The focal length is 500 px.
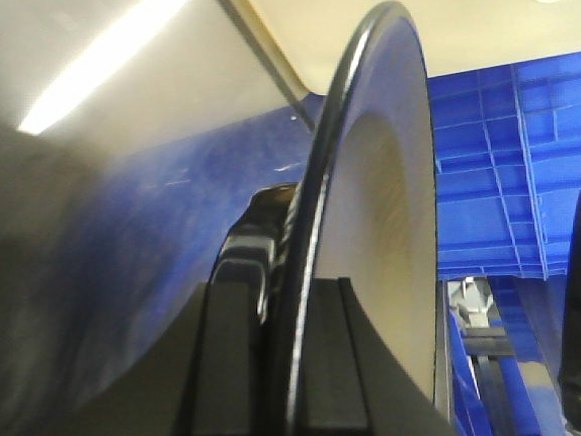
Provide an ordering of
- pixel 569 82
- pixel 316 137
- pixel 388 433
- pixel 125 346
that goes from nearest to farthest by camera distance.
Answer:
pixel 388 433 → pixel 316 137 → pixel 125 346 → pixel 569 82

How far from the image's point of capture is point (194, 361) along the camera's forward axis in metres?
0.081

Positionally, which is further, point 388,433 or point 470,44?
point 470,44

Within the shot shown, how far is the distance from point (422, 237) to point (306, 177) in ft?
0.497

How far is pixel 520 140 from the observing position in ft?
1.893

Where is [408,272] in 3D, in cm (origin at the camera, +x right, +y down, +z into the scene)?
(5.2, 2.4, 22.5)

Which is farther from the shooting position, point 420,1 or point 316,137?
point 420,1

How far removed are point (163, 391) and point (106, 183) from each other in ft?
0.622

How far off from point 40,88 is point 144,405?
190 millimetres

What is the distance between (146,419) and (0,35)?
19.6cm

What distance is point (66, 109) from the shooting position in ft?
0.744

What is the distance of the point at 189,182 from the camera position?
300mm

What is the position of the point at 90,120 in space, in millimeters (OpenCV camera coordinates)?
(-97, -47, 238)

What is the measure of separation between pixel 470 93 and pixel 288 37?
0.232 m

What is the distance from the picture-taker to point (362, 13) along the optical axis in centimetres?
36.9

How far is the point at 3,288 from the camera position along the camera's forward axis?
0.195m

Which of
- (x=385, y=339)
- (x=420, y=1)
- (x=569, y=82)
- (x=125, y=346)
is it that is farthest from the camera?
(x=569, y=82)

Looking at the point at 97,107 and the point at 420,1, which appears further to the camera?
the point at 420,1

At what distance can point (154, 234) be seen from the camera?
270mm

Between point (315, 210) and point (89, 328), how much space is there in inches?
6.98

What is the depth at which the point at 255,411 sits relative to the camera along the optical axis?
0.248 feet

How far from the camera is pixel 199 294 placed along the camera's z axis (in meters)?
0.100

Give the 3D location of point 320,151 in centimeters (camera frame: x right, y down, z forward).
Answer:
(0.6, -1.4, 10.2)
